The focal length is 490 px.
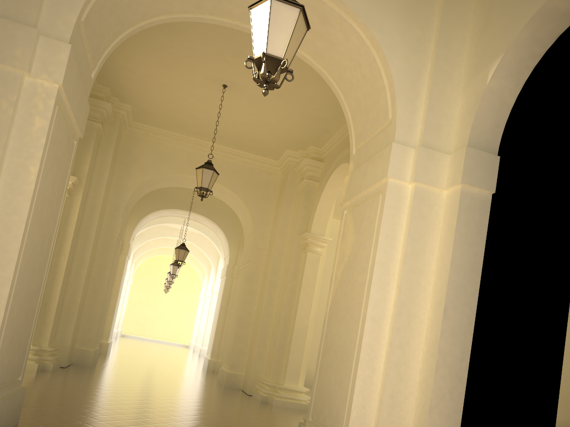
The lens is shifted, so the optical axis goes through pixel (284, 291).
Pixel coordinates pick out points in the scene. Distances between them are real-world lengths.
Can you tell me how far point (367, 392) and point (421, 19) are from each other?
14.8 feet

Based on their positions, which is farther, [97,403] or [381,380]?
[97,403]

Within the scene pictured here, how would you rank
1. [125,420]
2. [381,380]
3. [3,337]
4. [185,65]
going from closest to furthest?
[3,337]
[381,380]
[125,420]
[185,65]

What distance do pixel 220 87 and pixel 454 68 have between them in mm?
5931

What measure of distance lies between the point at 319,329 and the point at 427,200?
13.6 m

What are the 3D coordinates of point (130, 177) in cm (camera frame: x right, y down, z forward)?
(-416, -308, 1313)

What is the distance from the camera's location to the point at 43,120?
4.72 m

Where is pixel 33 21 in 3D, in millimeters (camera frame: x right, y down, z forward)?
(-2399, -2578, 4653)

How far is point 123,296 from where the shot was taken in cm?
2945

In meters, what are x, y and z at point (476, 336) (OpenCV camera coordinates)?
(2.08, 0.50, 5.31)

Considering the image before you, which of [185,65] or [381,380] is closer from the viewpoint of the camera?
[381,380]

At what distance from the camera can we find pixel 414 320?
553 centimetres

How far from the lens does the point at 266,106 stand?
10877mm

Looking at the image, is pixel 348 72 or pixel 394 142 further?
pixel 348 72

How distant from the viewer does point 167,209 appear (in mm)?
17855

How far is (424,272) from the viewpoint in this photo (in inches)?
220

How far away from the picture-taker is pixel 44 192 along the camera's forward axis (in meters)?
5.07

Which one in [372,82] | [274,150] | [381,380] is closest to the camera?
[381,380]

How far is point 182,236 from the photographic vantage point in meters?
26.8

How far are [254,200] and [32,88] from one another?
9427 mm

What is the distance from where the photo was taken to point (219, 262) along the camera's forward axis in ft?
89.1

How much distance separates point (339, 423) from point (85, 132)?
9.24 m

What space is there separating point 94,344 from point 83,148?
16.4 feet
